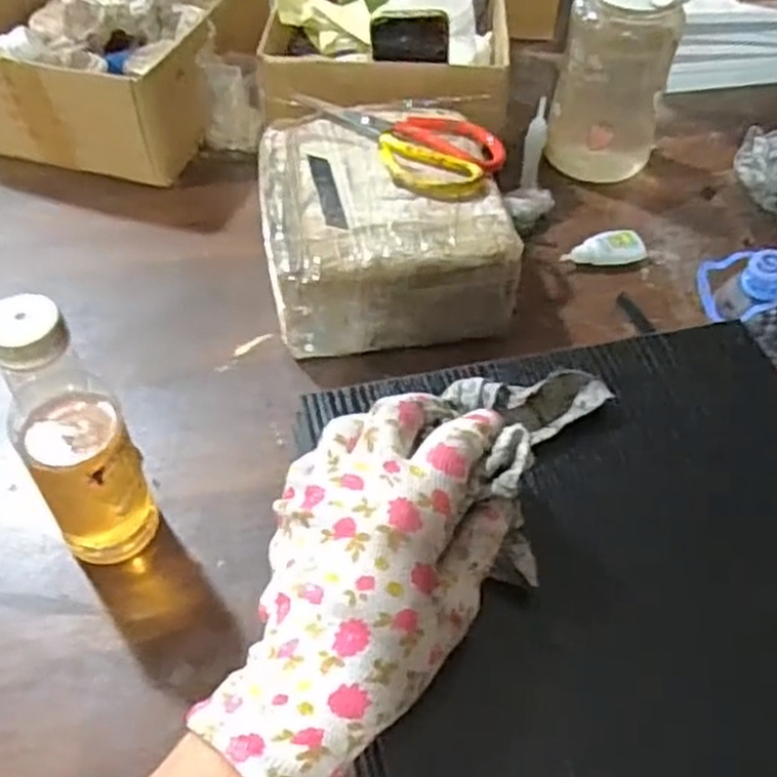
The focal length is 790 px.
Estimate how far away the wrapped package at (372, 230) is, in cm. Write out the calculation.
Endpoints: (262, 239), (522, 241)
Physical size ≈ 23.5 cm
Size in the image = √((522 − 262)² + (241 − 239)²) = 260 px
Depth = focal length × physical size ÷ size in the image = 790 × 23.5 ÷ 260 = 71.4 cm
